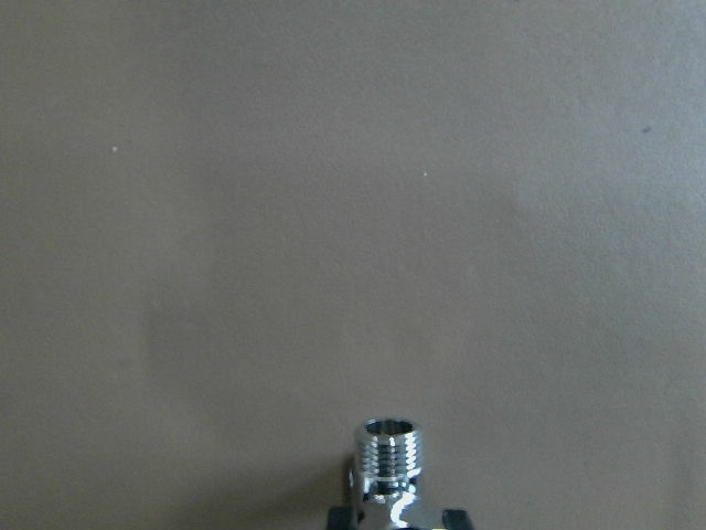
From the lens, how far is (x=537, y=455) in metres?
0.186

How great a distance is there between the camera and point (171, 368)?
0.179 meters

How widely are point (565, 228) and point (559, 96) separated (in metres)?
0.046

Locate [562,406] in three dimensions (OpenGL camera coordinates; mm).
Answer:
(76, -52, -186)

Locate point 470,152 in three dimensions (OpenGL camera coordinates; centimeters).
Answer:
(4.1, 3.9, -18.0)

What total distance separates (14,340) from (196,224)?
75 millimetres

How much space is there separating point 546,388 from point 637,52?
0.124 m

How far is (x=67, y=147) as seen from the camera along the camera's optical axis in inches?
6.86

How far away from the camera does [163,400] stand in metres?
0.180

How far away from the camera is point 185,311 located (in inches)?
7.03

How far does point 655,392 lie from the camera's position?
0.187 metres

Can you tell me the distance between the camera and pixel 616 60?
0.181 m

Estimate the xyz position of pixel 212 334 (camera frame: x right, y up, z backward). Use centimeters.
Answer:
(-5.0, -2.5, -17.9)

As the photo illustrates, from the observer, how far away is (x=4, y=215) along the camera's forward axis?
175mm

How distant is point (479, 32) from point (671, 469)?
6.85 inches

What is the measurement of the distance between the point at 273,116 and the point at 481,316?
0.102 meters

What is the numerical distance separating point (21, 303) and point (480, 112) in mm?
173

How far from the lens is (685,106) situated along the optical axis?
18.2 cm
